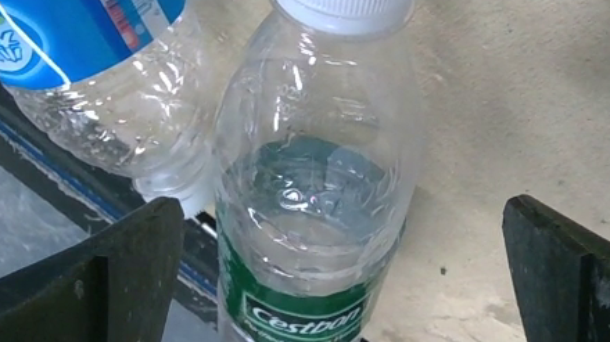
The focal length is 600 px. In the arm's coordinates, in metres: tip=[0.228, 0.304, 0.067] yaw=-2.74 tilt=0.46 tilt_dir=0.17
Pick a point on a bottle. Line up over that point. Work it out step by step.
Bottle: pixel (318, 140)
Spot straight below the gripper: (379, 145)
Error right in the image ≈ -0.012 m
Error up in the image ≈ 0.006 m
Image right, in the arm's axes = (cos(yaw), sin(yaw)) = (cos(-2.74), sin(-2.74)) = (-0.920, -0.391)
Image up, in the arm's axes = (-sin(yaw), cos(yaw)) = (0.391, -0.920)
Move = error right × image right + error up × image up = -0.012 × (-0.920, -0.391) + 0.006 × (0.391, -0.920) = (0.013, -0.001) m
Target = tip + move = (0.228, 0.304) + (0.013, -0.001) = (0.241, 0.303) m
Distance to move = √(0.013² + (-0.001)²) = 0.013 m
Lined up already (within 0.02 m)? 0.013 < 0.02, so yes
